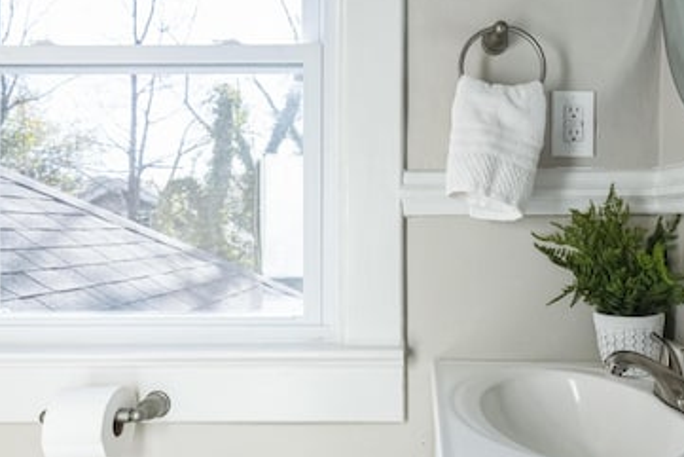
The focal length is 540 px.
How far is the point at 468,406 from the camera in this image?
750mm

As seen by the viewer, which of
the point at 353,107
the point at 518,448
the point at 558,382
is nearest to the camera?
the point at 518,448

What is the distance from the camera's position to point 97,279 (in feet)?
3.84

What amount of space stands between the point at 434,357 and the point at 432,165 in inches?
14.2

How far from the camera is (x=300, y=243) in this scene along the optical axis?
3.64ft

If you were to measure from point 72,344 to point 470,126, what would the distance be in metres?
0.86

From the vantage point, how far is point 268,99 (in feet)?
3.62

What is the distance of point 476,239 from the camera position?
3.25 ft

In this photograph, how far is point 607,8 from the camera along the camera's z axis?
37.0 inches

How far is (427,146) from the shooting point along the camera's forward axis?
100 cm

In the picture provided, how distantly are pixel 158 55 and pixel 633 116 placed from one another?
0.92 m

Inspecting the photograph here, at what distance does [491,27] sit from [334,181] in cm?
41

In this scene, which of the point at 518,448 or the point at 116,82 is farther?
the point at 116,82

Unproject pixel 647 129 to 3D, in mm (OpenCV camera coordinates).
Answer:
(577, -186, 949)

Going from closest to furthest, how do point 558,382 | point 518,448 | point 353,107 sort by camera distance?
point 518,448 < point 558,382 < point 353,107

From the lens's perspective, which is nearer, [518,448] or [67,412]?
[518,448]

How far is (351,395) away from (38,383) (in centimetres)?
58

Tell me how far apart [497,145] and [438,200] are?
0.16 m

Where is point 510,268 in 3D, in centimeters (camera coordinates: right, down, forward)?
(32, 7, 98)

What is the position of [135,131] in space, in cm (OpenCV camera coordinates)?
(-41, -20, 114)

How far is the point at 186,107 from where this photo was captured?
1.13 meters

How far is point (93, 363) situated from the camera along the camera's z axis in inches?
42.7
